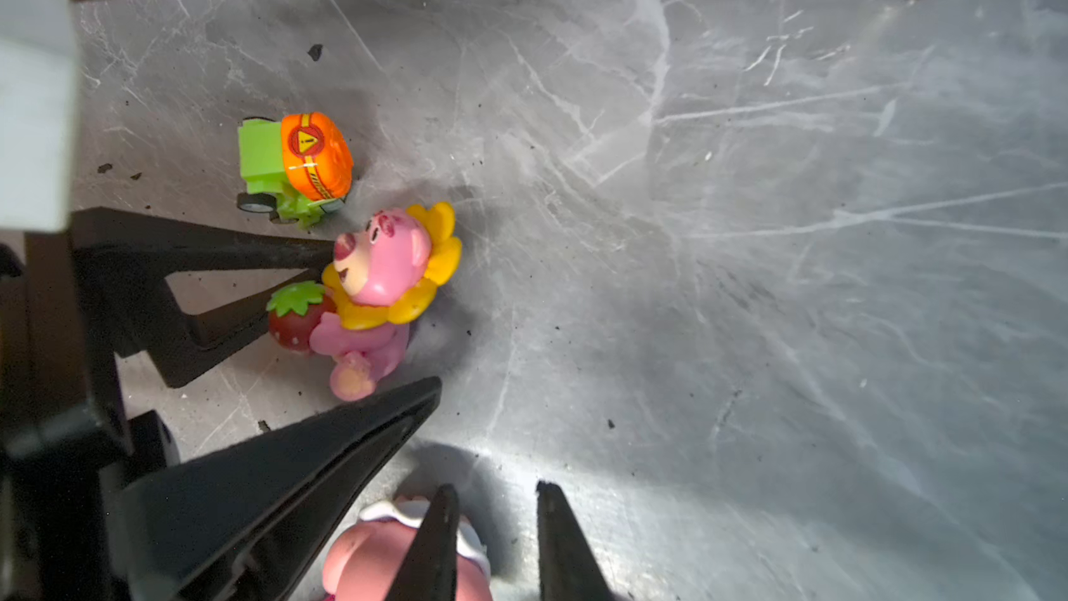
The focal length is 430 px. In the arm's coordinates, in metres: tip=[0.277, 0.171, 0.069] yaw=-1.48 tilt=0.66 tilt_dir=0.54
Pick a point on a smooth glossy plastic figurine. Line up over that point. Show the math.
Smooth glossy plastic figurine: at (298, 161)
Where the gripper would land: (546, 436)
Error right in the image ≈ -0.073 m
Error up in the image ≈ 0.087 m
Image right, in the arm's axes = (cos(yaw), sin(yaw)) = (cos(-1.48), sin(-1.48)) = (0.091, -0.996)
Image up, in the arm's axes = (-sin(yaw), cos(yaw)) = (0.996, 0.091)
Move = error right * image right + error up * image up = -0.073 * (0.091, -0.996) + 0.087 * (0.996, 0.091) = (0.080, 0.081) m
Goal = tip + move = (0.277, 0.171) + (0.080, 0.081) = (0.357, 0.252) m
Distance to move = sqrt(0.080^2 + 0.081^2) = 0.114 m
Already lined up (within 0.02 m)? 0.114 >= 0.02, so no
